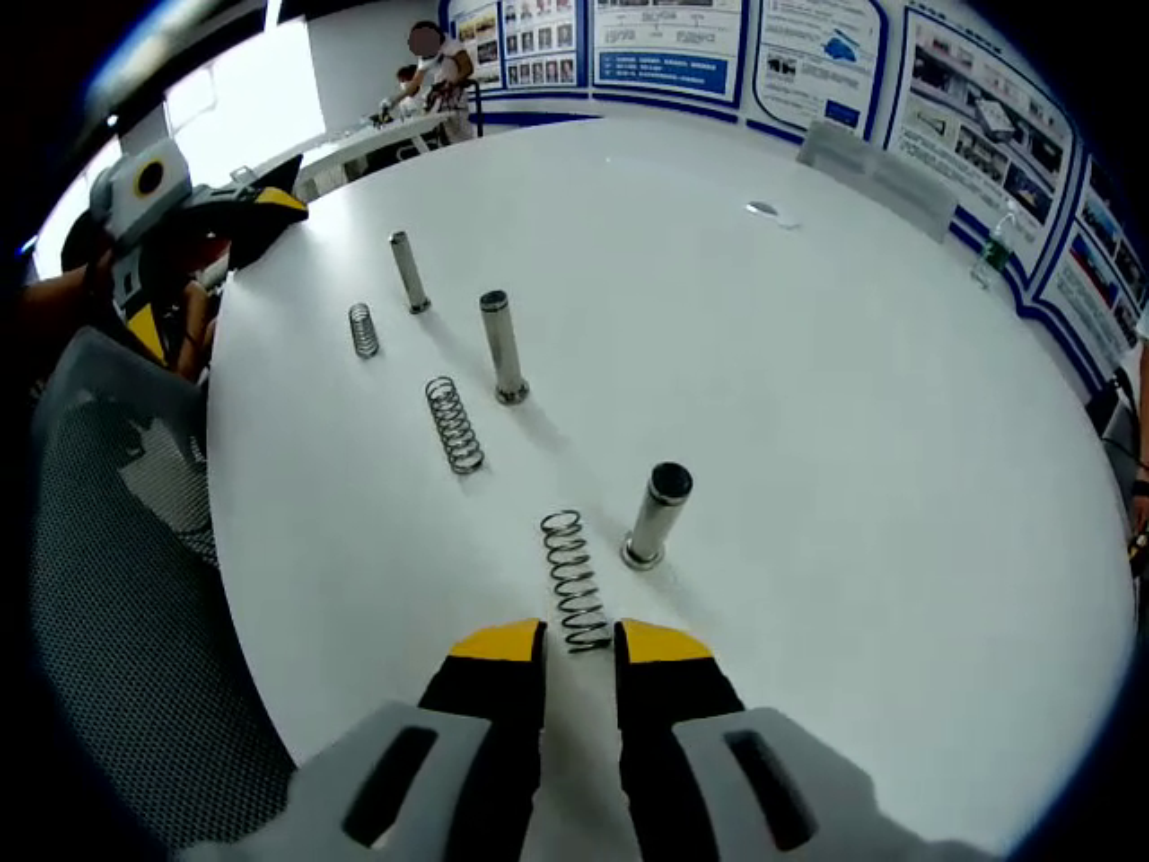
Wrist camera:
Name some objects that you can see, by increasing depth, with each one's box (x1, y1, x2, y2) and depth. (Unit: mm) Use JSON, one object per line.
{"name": "silver metal pin", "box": [621, 462, 693, 571], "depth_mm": 92}
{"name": "metal coil spring", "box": [540, 510, 612, 654], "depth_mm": 124}
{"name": "metal coil spring", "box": [425, 377, 485, 474], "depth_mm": 167}
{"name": "silver metal pin", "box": [479, 291, 530, 404], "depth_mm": 174}
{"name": "metal coil spring", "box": [348, 303, 379, 359], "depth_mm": 208}
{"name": "silver metal pin", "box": [390, 232, 431, 314], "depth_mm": 225}

